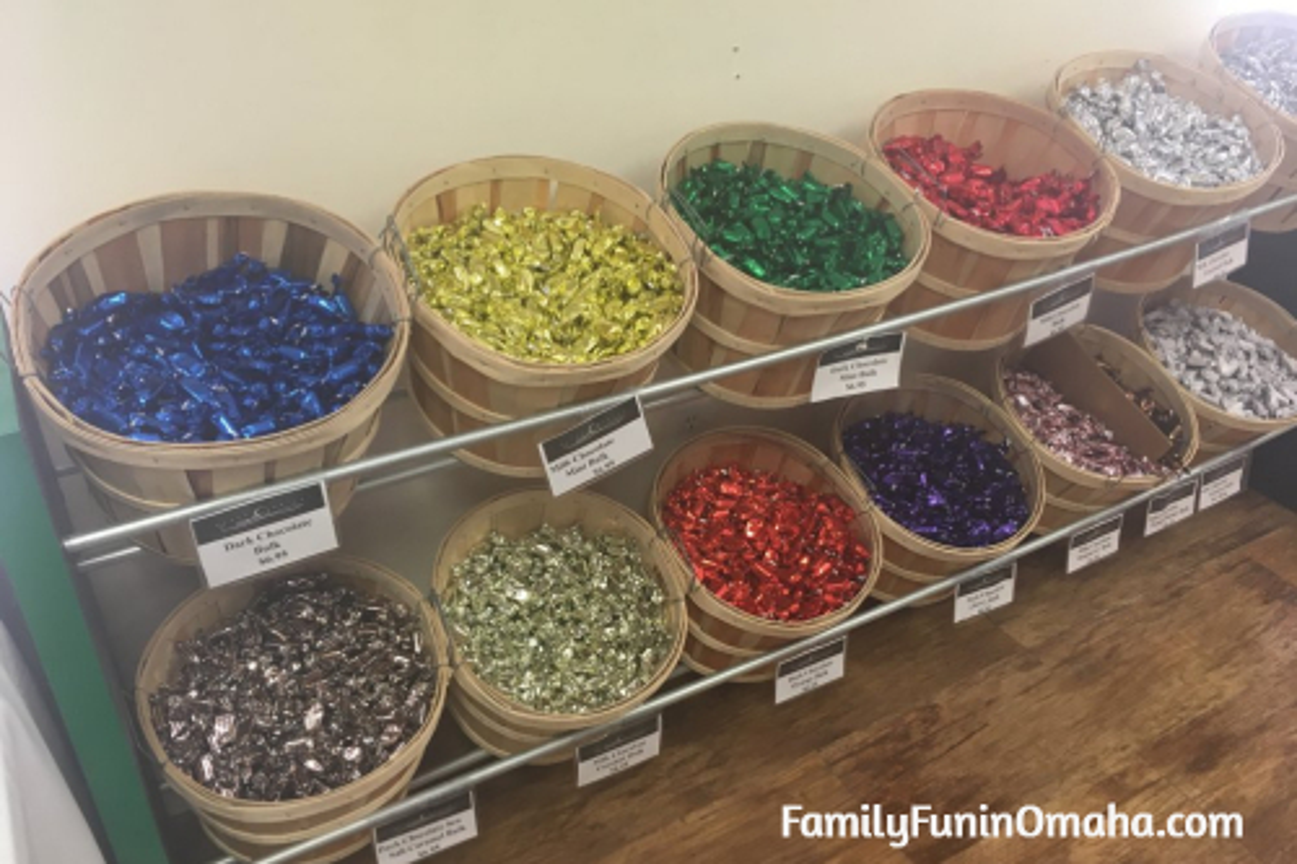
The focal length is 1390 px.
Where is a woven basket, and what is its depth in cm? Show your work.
Position in the image: (169, 260)
Opposite edges: (24, 380), (403, 291)
Apparent size = sqrt((403 - 24)^2 + (380 - 291)^2) = 389 px
Physical size ≈ 33.0 cm
Distance = focal length * physical size / apparent size = 1390 * 33.0 / 389 = 117.9 cm
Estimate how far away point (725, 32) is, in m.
1.454
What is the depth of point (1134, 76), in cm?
172.6
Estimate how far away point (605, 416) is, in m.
1.263
